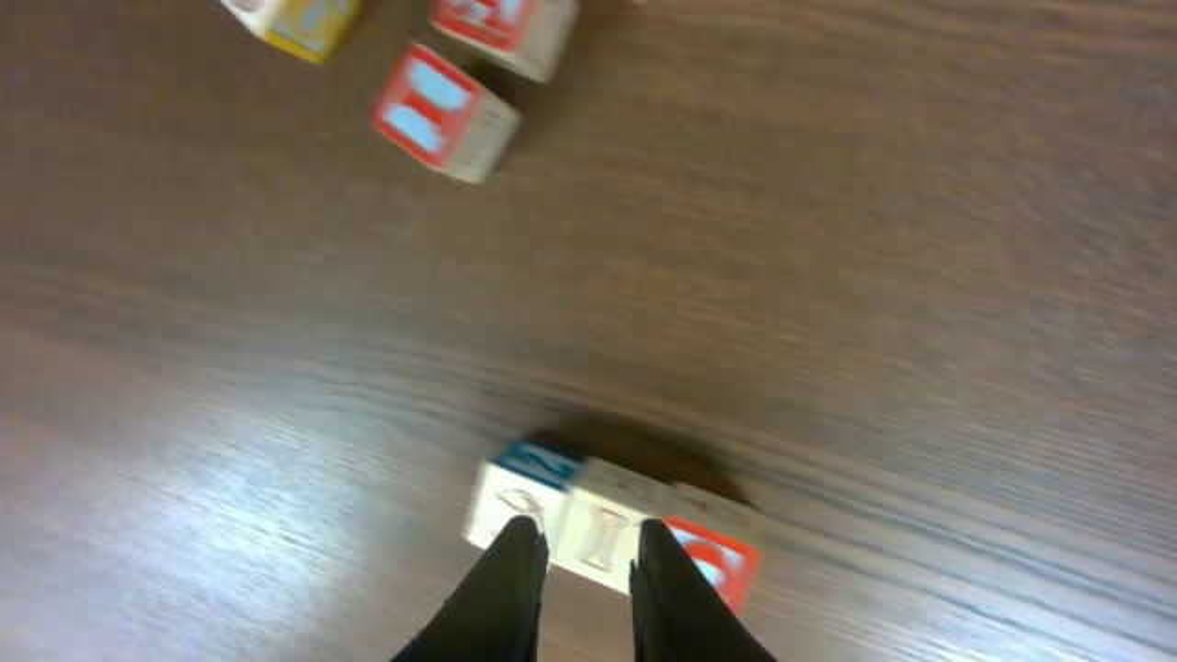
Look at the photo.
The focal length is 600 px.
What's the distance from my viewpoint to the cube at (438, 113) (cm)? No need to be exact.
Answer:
~19 cm
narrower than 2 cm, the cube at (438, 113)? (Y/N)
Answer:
N
